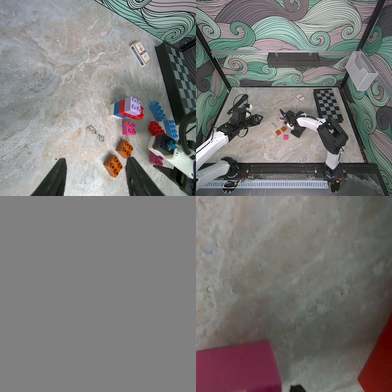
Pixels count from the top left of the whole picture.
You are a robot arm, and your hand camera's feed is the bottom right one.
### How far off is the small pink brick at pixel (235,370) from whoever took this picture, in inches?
roughly 3.6 in

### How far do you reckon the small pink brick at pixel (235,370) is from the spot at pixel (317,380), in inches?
roughly 2.0 in

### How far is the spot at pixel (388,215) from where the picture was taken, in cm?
roughly 9.0 cm

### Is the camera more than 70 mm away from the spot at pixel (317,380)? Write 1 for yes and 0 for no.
1

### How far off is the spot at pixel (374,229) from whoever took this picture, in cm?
roughly 9.1 cm

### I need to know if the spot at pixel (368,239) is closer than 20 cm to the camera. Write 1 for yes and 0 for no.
1

